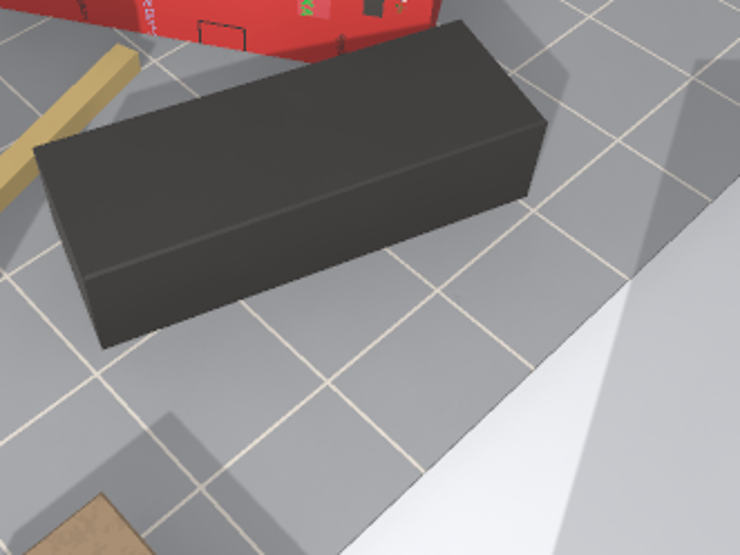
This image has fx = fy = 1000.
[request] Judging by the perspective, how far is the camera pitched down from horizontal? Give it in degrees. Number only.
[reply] 54
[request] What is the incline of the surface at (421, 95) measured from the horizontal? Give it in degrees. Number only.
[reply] 0
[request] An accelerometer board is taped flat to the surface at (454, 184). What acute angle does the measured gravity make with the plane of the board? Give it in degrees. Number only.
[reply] 0
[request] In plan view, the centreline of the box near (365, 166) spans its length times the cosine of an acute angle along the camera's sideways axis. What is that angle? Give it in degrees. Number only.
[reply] 27
